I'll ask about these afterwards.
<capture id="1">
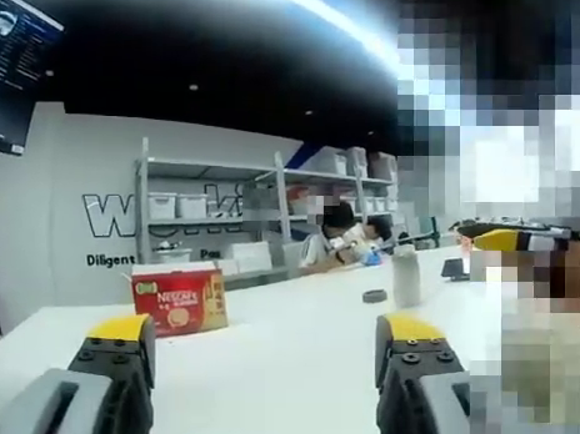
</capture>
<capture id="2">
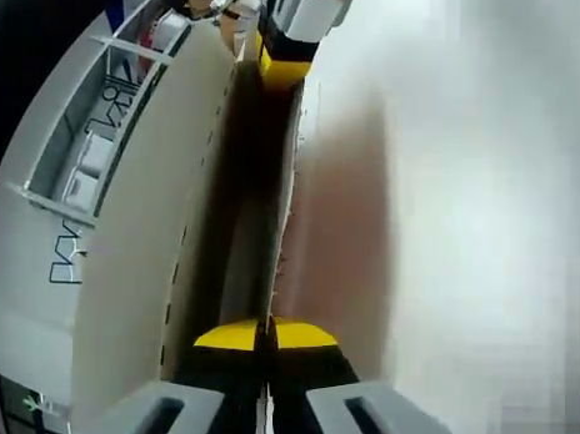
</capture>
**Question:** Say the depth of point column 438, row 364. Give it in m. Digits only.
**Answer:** 0.097

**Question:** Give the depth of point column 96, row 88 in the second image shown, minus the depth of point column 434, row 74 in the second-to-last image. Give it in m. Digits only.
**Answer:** -0.641

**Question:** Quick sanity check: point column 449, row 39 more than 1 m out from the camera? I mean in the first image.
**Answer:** yes

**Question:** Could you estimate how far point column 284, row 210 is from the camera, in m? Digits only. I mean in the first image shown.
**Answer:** 2.836

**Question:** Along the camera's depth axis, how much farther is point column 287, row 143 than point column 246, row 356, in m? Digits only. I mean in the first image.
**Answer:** 3.504

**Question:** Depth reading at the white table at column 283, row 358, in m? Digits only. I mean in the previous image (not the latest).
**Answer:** 0.447

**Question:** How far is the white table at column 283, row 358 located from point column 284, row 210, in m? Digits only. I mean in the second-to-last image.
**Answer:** 2.414

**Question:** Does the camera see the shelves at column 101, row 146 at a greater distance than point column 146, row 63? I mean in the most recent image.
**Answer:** no

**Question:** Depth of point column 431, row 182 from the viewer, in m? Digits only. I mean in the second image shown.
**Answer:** 0.131

